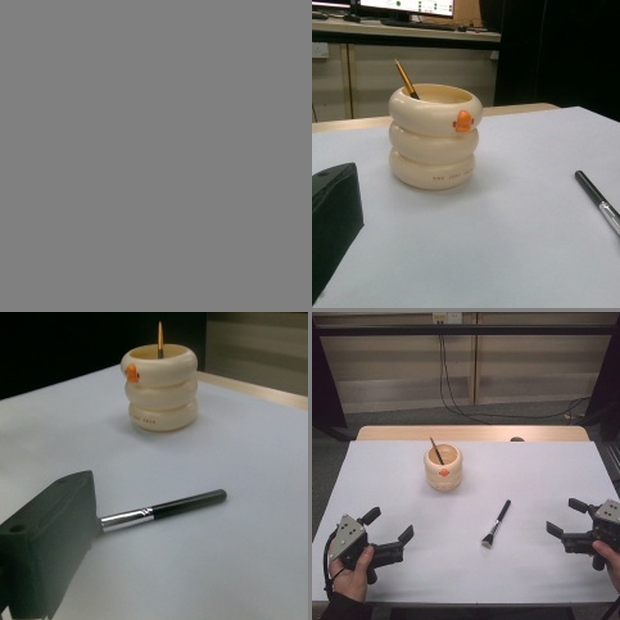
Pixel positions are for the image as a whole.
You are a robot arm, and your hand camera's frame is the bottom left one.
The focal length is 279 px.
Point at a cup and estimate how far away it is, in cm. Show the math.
Pixel: (162, 389)
Edge pixels: (159, 357), (159, 430)
Span in the image = 430 − 357 = 73 px
True span ≈ 9.4 cm
Depth = focal length × true span ÷ span in the image = 279 × 9.4 ÷ 73 = 35.9 cm
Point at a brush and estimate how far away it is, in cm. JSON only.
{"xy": [168, 506], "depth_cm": 25.8}
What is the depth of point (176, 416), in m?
0.379
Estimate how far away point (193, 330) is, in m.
1.378
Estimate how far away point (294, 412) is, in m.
0.419
